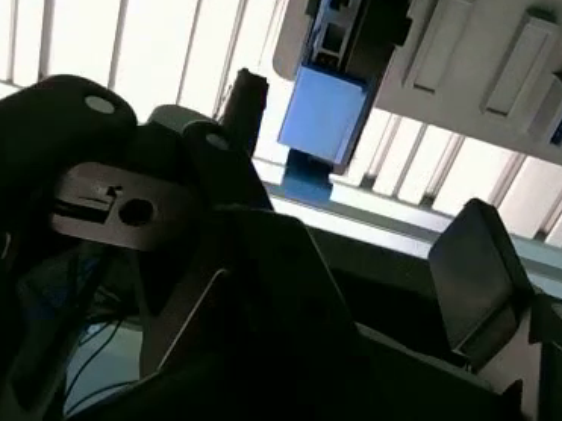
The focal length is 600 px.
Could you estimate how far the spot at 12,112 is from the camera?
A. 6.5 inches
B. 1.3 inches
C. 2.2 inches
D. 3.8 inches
D

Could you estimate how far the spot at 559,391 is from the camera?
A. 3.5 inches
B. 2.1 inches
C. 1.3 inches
A

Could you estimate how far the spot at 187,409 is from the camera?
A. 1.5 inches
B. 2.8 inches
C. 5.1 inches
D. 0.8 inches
B

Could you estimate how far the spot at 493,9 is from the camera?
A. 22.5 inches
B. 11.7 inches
B

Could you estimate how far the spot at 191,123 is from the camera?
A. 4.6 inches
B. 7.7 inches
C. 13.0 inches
A

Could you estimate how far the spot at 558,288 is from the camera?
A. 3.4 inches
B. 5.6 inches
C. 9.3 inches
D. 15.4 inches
D

